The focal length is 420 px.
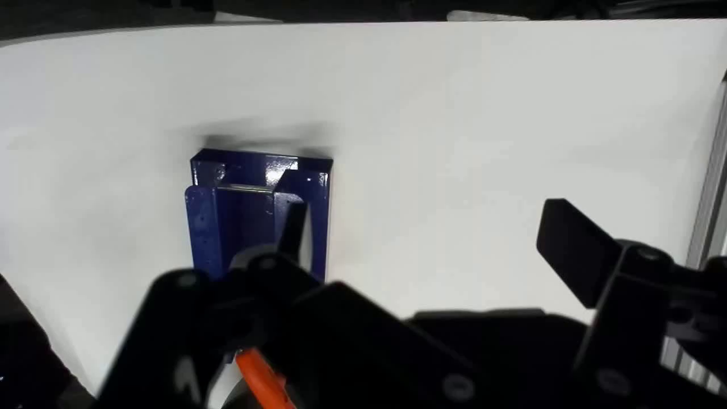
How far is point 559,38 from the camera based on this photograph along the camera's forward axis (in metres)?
0.343

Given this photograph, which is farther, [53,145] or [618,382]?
[53,145]

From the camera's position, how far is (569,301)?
0.429 meters

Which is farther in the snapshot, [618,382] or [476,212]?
[476,212]

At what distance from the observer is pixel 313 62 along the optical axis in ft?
1.204

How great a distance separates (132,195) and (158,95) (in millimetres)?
112

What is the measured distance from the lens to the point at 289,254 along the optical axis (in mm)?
121

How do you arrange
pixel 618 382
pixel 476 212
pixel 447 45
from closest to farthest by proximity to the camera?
1. pixel 618 382
2. pixel 447 45
3. pixel 476 212

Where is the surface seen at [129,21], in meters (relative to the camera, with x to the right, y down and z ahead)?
(-0.212, -0.166, 0.375)

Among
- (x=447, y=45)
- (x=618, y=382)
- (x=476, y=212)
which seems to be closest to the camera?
(x=618, y=382)

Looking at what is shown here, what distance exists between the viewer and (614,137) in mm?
367

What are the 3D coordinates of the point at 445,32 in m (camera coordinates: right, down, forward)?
(0.066, -0.146, 0.349)

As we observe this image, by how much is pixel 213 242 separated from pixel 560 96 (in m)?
0.328

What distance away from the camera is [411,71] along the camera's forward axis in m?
0.363

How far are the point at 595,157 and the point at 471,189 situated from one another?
11.2cm

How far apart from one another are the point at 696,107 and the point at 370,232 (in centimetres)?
30.4

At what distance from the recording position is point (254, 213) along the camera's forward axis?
385mm

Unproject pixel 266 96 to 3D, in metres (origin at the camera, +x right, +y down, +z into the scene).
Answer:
(-0.091, -0.100, 0.381)

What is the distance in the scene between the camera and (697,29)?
0.332 m

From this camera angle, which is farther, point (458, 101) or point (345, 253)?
point (345, 253)

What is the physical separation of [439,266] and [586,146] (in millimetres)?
177

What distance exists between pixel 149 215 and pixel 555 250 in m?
0.413

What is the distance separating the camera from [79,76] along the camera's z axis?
0.391 meters
